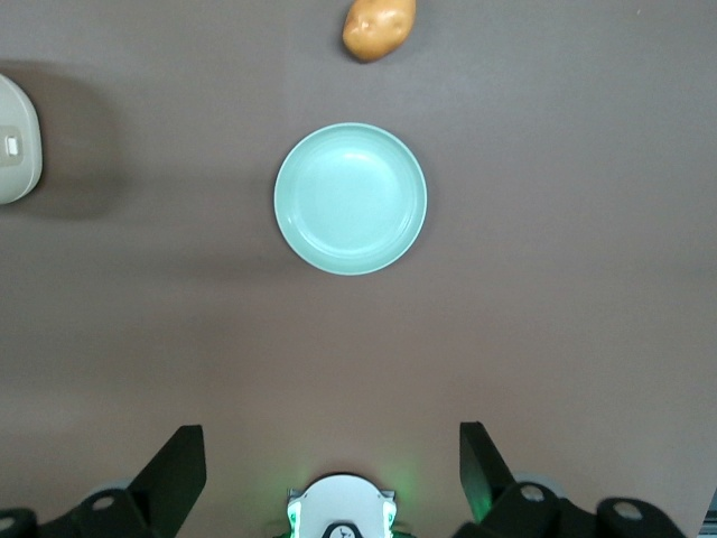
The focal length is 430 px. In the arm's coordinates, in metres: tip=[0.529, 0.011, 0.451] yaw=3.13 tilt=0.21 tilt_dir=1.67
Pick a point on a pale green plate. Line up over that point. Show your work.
Pale green plate: pixel (350, 193)
Going straight down, the gripper lands at: (349, 200)
Gap right in the picture ~ 0.001 m
Gap up in the picture ~ 0.010 m
Picture right, in the arm's axes = (cos(yaw), sin(yaw)) = (cos(3.13), sin(3.13)) = (-1.000, 0.012)
Picture up, in the arm's axes = (-sin(yaw), cos(yaw)) = (-0.012, -1.000)
Move = gap right * picture right + gap up * picture up = 0.001 * (-1.000, 0.012) + 0.010 * (-0.012, -1.000) = (-0.001, -0.010) m
New position = tip + move = (0.529, 0.011) + (-0.001, -0.010) = (0.528, 0.001) m
Length of the move = sqrt((-0.001)**2 + (-0.010)**2) = 0.010 m
Lined up before the move (within 0.02 m)? 0.010 < 0.02, so yes
